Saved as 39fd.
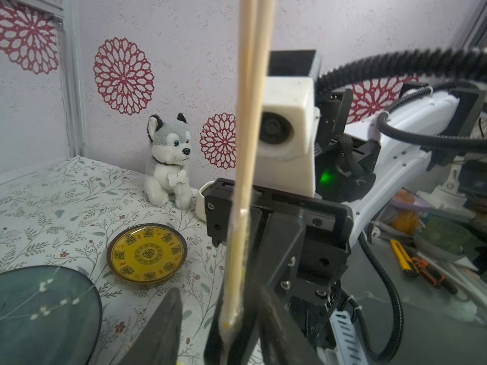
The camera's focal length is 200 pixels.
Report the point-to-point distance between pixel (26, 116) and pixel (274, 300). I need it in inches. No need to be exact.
32
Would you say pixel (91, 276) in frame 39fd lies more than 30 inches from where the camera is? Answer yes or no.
no
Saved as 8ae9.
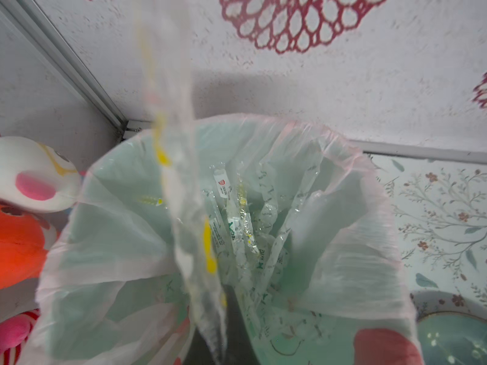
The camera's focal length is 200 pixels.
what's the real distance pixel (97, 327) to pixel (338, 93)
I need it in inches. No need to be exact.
16
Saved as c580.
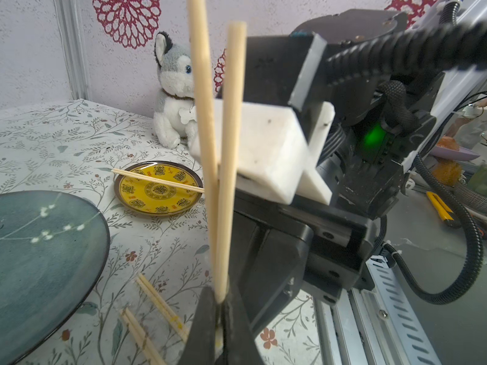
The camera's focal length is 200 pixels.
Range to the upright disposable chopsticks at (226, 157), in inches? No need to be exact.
2
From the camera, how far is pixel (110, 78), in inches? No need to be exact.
25
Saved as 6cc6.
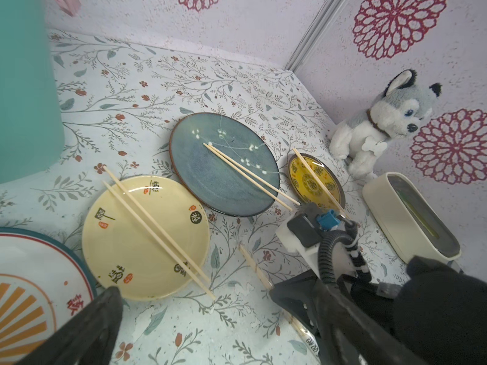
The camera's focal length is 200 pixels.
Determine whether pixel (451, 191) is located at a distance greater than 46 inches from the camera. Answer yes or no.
no
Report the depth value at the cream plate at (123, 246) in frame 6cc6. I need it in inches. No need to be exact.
9
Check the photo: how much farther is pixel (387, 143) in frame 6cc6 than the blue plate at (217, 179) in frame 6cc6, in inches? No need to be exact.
8
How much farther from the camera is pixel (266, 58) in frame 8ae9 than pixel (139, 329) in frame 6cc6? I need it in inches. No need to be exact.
4
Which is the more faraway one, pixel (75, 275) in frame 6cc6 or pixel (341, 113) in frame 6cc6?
pixel (341, 113) in frame 6cc6
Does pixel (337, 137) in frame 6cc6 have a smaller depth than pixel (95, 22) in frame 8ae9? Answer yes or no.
no
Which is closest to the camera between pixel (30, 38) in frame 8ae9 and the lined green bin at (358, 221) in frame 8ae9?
lined green bin at (358, 221) in frame 8ae9
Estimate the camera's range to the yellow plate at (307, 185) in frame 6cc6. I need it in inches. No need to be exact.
19
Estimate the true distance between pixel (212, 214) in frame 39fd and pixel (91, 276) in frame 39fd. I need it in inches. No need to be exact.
13
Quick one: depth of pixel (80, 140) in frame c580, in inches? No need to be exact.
17
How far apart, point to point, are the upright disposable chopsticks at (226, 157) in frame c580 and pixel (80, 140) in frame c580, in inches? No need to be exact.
21
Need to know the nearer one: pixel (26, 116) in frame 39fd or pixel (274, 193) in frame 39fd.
pixel (274, 193) in frame 39fd
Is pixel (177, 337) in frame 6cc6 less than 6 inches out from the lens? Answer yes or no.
no
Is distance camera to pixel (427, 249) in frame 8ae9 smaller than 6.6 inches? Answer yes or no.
no
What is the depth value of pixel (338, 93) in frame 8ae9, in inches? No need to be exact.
14
